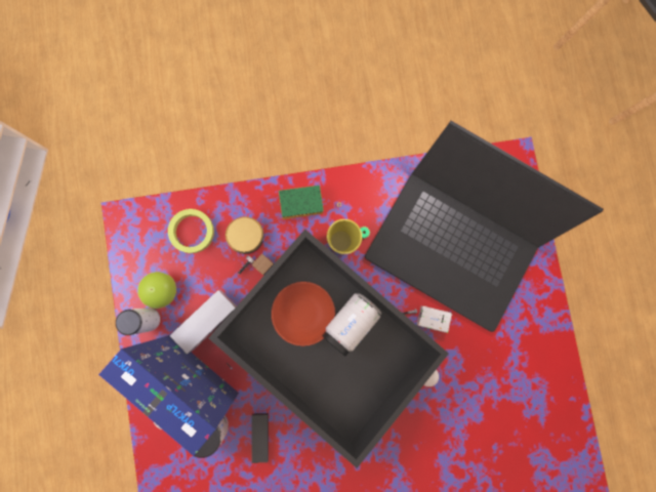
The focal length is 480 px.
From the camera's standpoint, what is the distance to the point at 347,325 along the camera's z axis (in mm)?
1020

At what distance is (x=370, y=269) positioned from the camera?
1.144m

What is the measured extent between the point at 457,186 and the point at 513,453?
0.630m

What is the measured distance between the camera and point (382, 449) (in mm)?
1101

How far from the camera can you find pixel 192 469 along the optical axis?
3.518 ft

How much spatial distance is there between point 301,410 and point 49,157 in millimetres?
1453

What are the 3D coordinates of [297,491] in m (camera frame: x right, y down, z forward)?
(-0.067, 0.548, 1.081)

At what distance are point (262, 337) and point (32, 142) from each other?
122.9 cm

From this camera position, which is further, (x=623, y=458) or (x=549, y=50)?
(x=549, y=50)

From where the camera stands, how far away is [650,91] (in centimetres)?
199.5

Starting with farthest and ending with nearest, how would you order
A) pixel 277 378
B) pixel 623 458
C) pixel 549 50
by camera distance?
1. pixel 549 50
2. pixel 623 458
3. pixel 277 378

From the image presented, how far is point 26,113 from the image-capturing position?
1.833m

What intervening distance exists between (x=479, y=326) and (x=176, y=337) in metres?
0.692

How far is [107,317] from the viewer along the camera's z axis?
1.770 meters

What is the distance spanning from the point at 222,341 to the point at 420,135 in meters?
1.259

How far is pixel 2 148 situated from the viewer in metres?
1.669

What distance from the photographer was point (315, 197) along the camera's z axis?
1116mm

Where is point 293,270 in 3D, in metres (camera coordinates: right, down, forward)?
(-0.080, 0.056, 1.130)

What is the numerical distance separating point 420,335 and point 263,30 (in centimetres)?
145.7

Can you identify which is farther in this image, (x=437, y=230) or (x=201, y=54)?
(x=201, y=54)

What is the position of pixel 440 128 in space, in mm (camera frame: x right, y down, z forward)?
(446, -466, 1924)

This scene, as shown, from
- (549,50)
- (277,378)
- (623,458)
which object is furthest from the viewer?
(549,50)
